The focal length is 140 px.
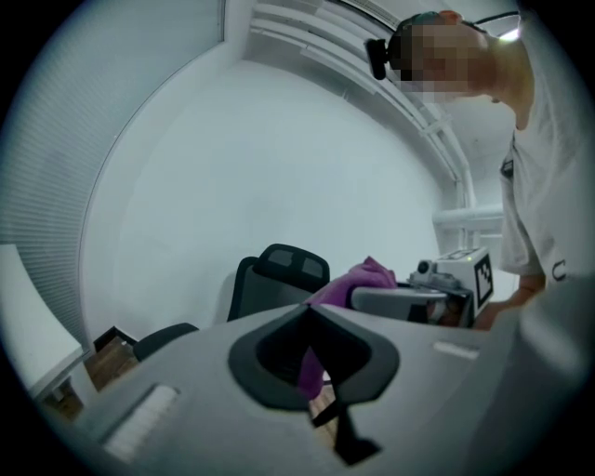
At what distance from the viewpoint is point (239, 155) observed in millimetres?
807

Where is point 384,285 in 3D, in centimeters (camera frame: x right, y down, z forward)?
(9.2, 5.4, 13.8)

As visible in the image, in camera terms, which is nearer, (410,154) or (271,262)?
(271,262)

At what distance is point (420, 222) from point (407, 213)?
11.31 inches

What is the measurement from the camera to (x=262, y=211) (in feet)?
2.790

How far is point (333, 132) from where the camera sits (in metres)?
1.009

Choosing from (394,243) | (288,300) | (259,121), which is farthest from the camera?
(394,243)

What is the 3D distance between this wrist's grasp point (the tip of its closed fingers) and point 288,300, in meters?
0.589

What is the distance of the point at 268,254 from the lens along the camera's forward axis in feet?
2.122

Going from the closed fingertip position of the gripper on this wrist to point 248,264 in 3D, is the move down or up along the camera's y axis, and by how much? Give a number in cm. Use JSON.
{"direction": "down", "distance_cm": 8.8}

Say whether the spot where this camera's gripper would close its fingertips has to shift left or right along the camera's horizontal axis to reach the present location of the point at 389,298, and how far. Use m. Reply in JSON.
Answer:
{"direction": "right", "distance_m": 0.072}

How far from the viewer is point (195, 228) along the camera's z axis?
0.727 m

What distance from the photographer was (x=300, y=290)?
66.1 centimetres

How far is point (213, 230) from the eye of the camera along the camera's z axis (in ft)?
2.489

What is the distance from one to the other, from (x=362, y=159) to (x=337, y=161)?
27.9cm

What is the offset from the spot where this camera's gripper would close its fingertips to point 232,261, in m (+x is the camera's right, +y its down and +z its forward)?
(-0.426, 0.092, 0.674)

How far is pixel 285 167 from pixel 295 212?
0.322 metres

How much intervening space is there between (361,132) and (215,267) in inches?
65.24

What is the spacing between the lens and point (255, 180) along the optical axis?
0.839 m

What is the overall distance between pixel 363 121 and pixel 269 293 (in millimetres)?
1724

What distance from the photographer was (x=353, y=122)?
107.5cm

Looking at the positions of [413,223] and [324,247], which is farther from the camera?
[413,223]

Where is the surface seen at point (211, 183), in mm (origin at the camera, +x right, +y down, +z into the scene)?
(-572, -343, 757)

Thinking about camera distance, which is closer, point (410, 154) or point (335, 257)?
point (335, 257)

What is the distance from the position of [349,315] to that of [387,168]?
5.092 ft

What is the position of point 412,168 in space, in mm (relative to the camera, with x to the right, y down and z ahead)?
(1317, -826, 1306)

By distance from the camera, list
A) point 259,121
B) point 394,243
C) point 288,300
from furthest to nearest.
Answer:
point 394,243
point 259,121
point 288,300
